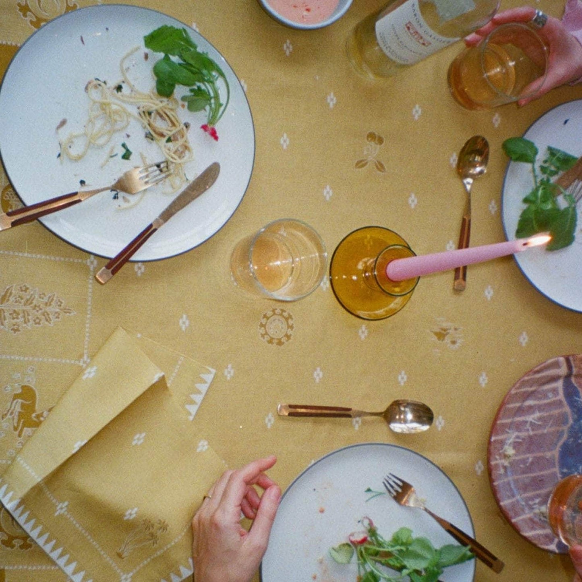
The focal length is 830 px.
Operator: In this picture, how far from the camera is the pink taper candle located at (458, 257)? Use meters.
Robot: It's about 0.766 m away.
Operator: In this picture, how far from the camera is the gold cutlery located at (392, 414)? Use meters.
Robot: It's about 0.872 m away.
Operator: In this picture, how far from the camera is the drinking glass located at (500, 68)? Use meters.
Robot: It's about 0.890 m away.
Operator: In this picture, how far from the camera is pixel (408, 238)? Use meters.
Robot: It's about 0.891 m away.
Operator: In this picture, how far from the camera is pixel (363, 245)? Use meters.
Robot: It's about 0.866 m away.
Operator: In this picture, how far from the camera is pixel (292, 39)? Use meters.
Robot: It's about 0.861 m away.
